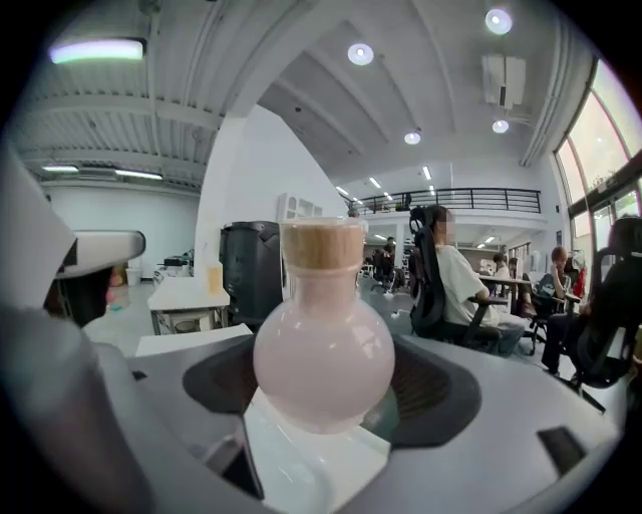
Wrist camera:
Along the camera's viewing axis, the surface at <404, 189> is 6.44 meters out.
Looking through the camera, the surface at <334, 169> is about 7.21 meters away.
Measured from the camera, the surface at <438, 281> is 0.80 meters away.
